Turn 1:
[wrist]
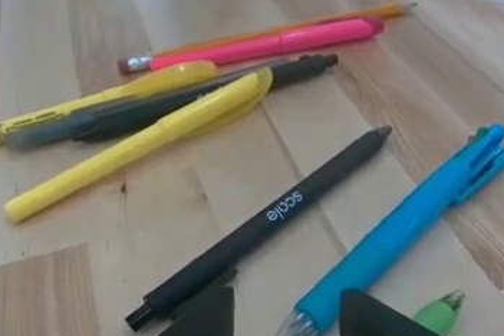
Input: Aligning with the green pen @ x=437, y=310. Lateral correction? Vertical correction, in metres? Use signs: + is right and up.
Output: [+0.053, -0.025]
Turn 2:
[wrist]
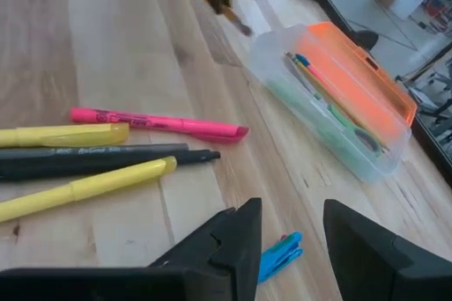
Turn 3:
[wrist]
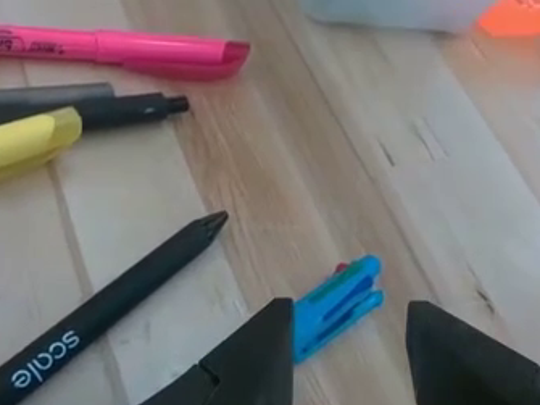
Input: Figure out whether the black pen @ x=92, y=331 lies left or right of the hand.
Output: left
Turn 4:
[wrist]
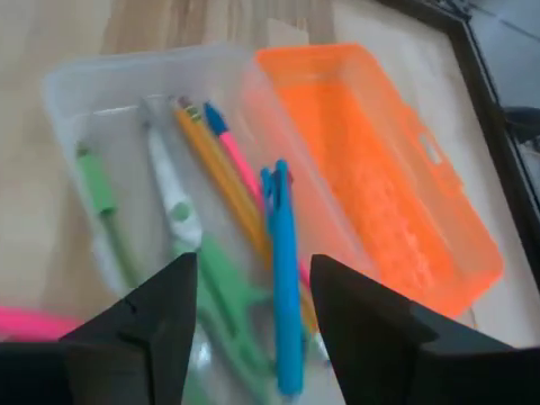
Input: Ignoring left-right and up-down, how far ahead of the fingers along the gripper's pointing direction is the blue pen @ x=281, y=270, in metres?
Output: 0.078
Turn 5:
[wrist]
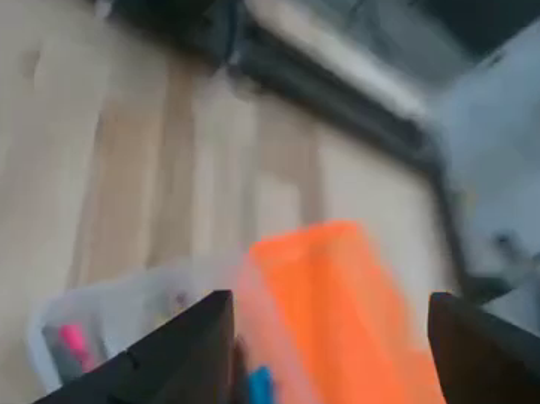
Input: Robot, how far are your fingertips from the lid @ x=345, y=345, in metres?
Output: 0.276
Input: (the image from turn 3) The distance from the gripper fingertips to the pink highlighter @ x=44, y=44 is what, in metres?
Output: 0.149
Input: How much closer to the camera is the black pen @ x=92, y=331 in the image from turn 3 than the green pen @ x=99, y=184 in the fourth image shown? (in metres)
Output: 0.053
